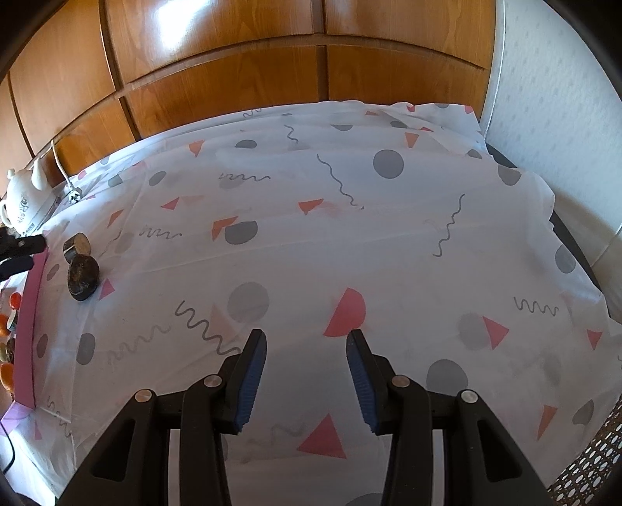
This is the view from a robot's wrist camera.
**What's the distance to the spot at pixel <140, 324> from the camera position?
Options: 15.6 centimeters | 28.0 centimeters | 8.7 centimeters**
15.6 centimeters

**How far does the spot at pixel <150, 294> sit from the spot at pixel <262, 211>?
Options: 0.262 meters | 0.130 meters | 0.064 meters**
0.130 meters

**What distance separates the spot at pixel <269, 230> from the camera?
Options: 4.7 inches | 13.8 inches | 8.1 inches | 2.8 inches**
8.1 inches

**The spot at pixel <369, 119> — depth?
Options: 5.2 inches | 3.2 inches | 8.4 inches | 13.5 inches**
13.5 inches

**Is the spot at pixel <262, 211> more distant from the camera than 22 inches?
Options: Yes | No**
No

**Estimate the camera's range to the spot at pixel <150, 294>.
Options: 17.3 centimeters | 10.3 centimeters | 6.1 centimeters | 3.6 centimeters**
17.3 centimeters

